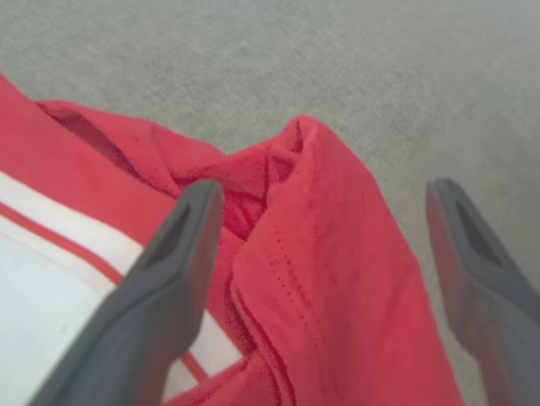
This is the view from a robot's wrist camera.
i need the depth for the spot at column 41, row 10
Answer: approx. 29.3 centimeters
From the camera's point of view, is the spot at column 23, row 161 or the spot at column 275, row 115 farther away?
Answer: the spot at column 275, row 115
which one is more distant the spot at column 70, row 158 or the spot at column 343, row 400
Answer: the spot at column 70, row 158
As seen in the photo, which lies farther from the camera: the spot at column 65, row 377 or the spot at column 97, row 184?
Answer: the spot at column 97, row 184
What is the Euclidean distance between the spot at column 70, row 158 and the spot at column 41, row 10?
Answer: approx. 14.7 centimeters
What's the straight distance from the spot at column 343, row 400 over to the spot at column 65, row 377?
Answer: approx. 10.7 centimeters
Could you tell me how far apart the spot at column 97, row 184 and the spot at column 275, row 115 really are?
Answer: approx. 10.4 centimeters
